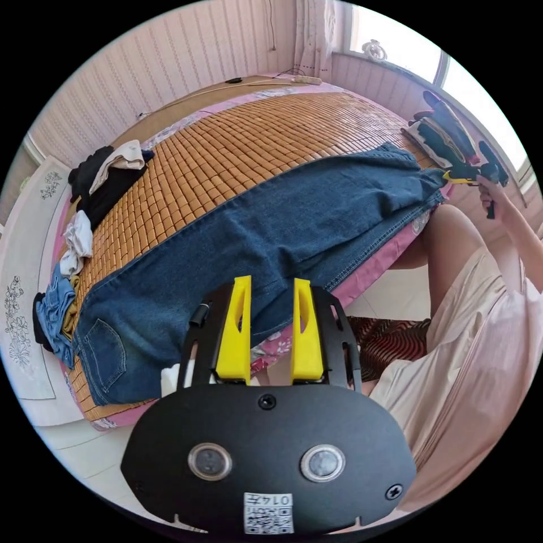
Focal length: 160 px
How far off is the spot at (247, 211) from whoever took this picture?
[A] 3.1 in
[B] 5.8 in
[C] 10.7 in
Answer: C
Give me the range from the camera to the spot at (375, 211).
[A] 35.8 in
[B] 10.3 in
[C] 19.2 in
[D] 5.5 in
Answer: B
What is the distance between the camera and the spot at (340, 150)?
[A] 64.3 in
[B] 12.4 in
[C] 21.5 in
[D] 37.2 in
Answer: B
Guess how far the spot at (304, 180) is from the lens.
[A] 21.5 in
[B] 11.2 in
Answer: B
